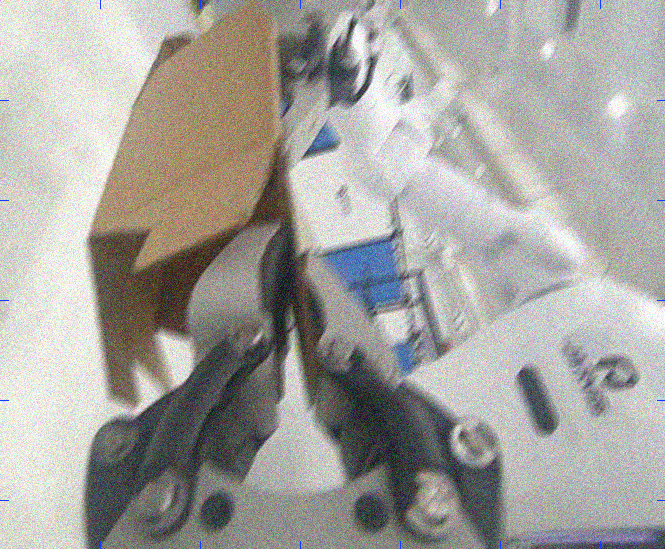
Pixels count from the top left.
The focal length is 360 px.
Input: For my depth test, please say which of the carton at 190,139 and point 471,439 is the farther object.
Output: carton at 190,139
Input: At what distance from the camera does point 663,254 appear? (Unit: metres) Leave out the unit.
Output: 3.76
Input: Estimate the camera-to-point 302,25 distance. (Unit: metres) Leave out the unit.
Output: 0.18
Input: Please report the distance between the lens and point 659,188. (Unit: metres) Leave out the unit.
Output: 3.59
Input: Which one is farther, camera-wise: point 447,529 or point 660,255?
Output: point 660,255
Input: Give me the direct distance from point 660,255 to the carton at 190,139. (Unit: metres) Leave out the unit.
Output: 5.00
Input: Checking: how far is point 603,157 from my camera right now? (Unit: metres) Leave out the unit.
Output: 4.14
